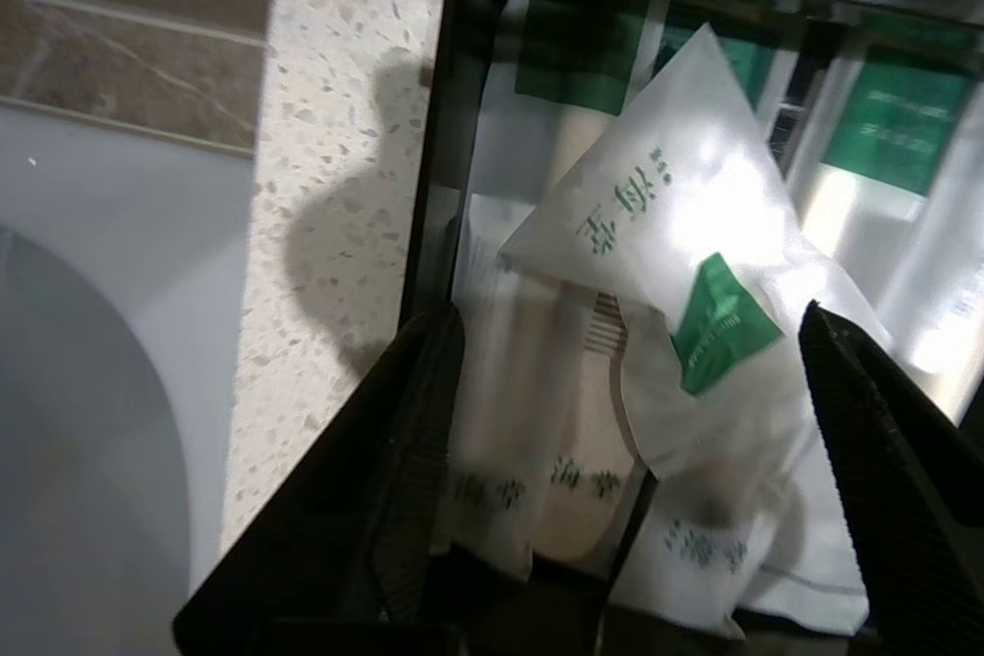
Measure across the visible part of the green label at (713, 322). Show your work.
True size ≈ 2.1 cm
Endpoints: (676, 352), (749, 294)
Size in the image = sqrt((749 - 676)^2 + (352 - 294)^2) = 93 px
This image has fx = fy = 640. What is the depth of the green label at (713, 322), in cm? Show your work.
Depth = focal length * true size / size in the image = 640 * 2.1 / 93 = 14.5 cm
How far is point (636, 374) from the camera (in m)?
0.163
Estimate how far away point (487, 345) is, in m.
0.168
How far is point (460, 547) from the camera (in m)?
0.184
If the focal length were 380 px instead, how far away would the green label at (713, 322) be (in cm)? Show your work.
Depth = focal length * true size / size in the image = 380 * 2.1 / 93 = 8.6 cm
